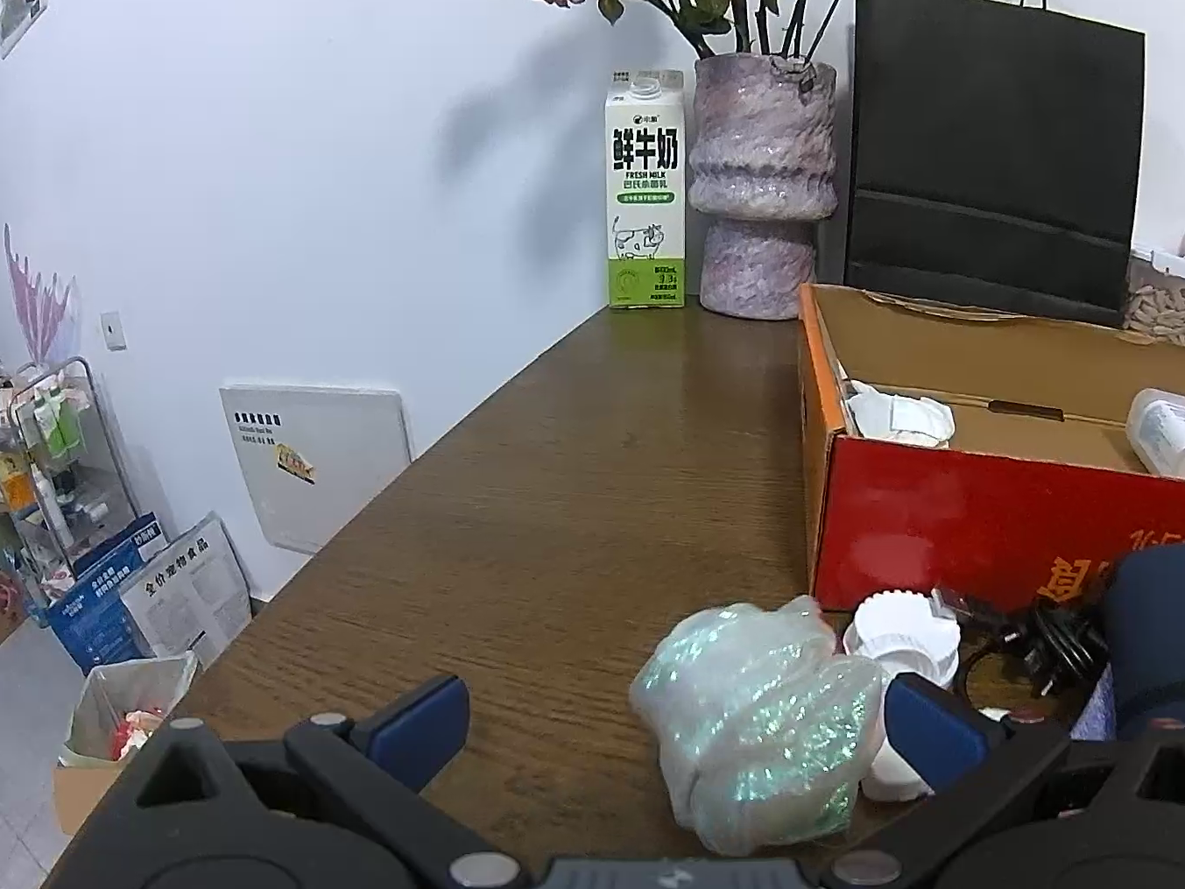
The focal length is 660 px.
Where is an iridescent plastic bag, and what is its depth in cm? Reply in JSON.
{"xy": [768, 732], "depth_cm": 13.1}
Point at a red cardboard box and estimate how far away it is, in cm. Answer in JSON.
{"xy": [1040, 490], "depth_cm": 19.1}
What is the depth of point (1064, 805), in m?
0.080
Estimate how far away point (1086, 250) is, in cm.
44.8
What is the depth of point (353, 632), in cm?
22.5
